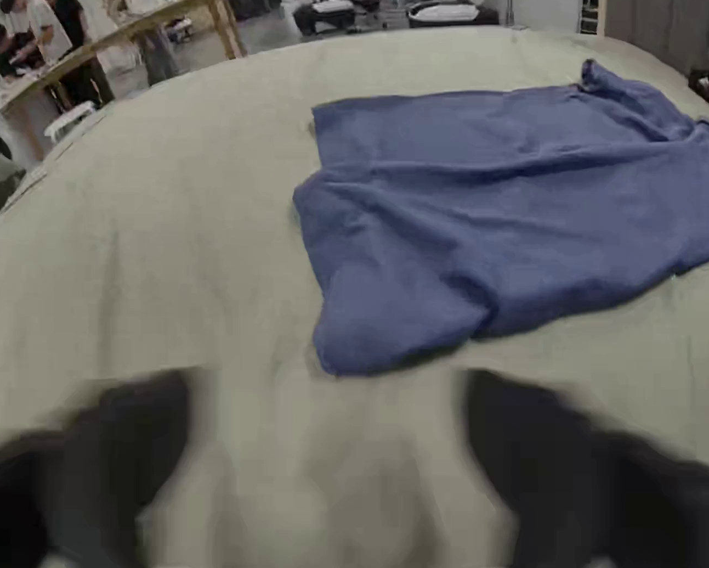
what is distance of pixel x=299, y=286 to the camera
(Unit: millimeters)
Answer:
Approx. 204 millimeters.
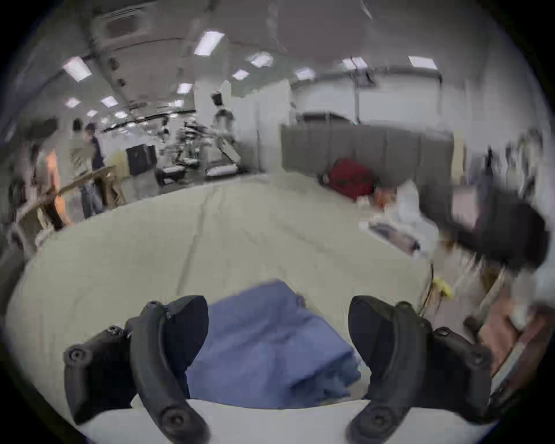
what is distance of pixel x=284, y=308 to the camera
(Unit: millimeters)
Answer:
Approx. 229 millimeters.
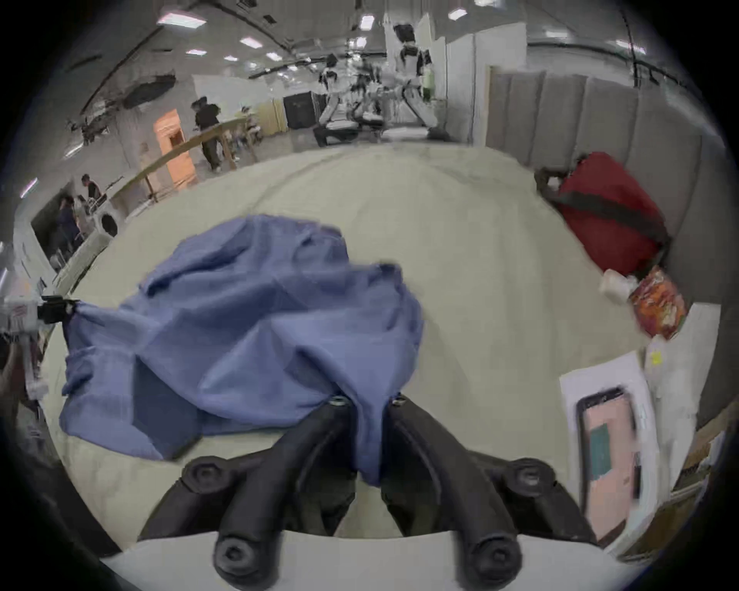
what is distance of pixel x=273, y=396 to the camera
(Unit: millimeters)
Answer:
Approx. 113 millimeters.
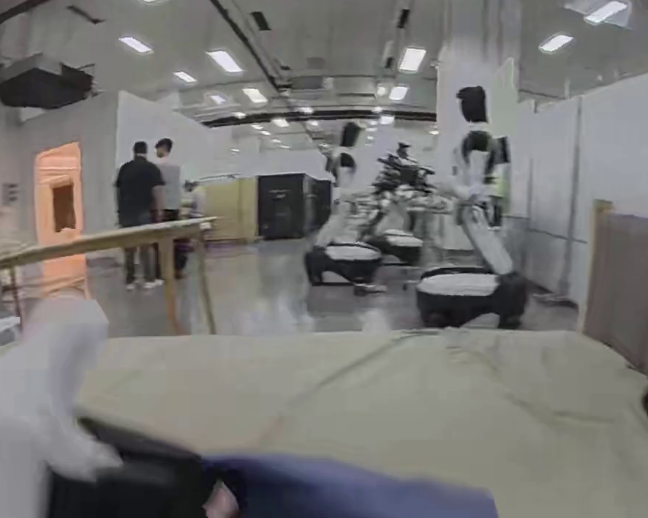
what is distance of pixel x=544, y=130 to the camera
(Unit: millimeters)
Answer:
Approx. 3464 millimeters.
